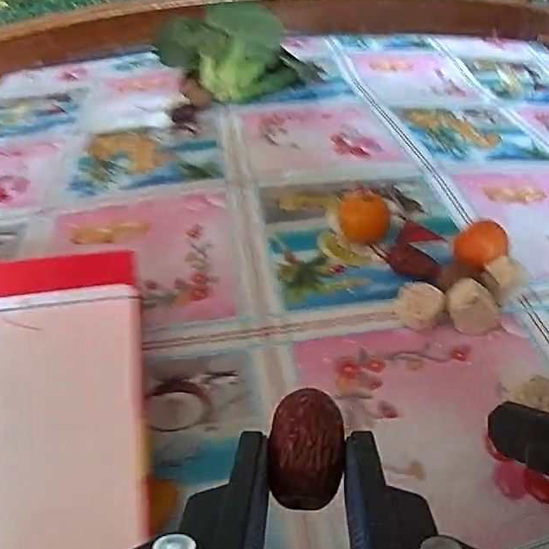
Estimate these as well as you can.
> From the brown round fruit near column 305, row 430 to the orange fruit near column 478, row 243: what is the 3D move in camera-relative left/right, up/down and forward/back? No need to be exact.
Right: 4 inches, then up: 2 inches, then forward: 6 inches.
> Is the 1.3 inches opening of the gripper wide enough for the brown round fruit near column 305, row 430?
Yes.
